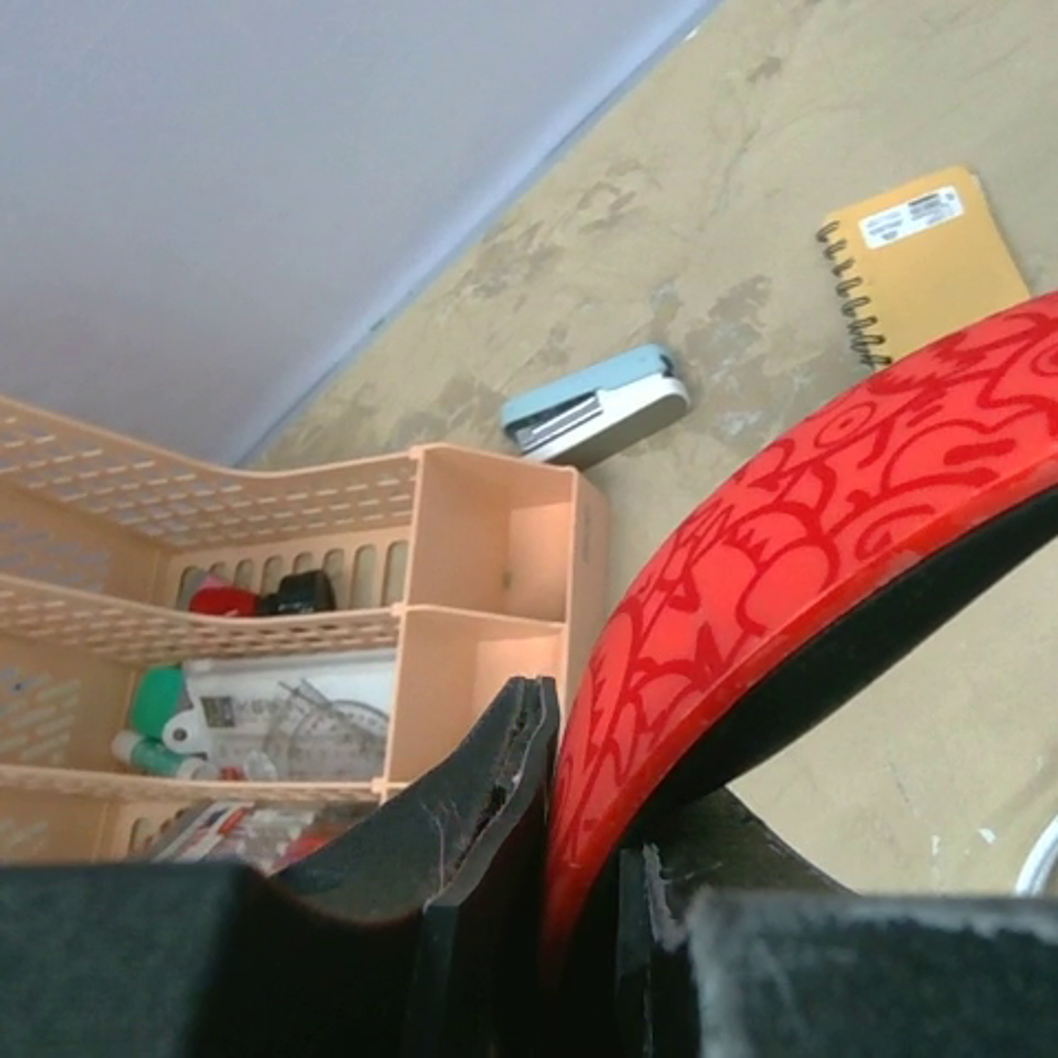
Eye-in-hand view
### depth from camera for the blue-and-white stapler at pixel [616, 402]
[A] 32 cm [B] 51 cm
B

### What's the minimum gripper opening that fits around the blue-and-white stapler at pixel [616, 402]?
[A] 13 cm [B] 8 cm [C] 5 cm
C

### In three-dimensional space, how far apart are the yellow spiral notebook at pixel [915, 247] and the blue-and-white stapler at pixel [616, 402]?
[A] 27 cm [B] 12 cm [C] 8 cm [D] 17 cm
D

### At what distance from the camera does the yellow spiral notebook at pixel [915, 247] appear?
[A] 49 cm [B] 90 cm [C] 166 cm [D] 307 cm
A

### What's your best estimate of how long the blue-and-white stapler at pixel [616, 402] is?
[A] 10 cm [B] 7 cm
A

